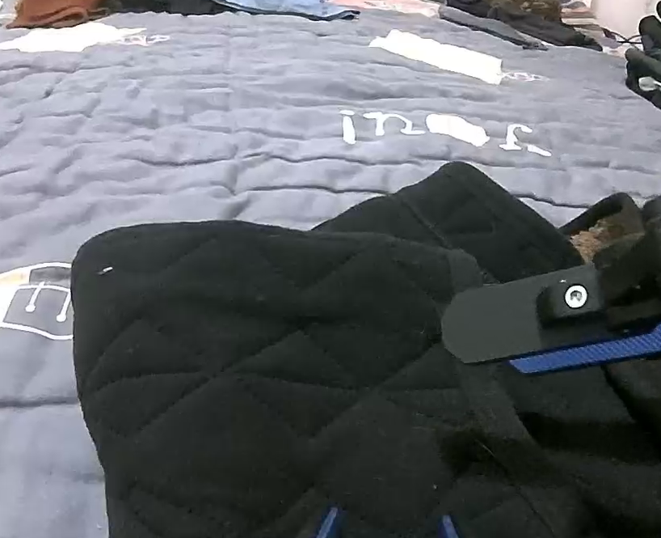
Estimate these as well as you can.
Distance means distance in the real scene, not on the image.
Measured point to point, point (299,242) and point (210,210) are 0.15 m apart.
Of point (58,24) and point (299,242), the more remote from the camera is point (58,24).
The vector from point (508,514) to point (36,313) has a length of 0.21 m.
The straight-line distance between point (58,24) and point (199,235) is 0.85 m.
Out of point (36,313) and point (320,99), closest to the camera is point (36,313).
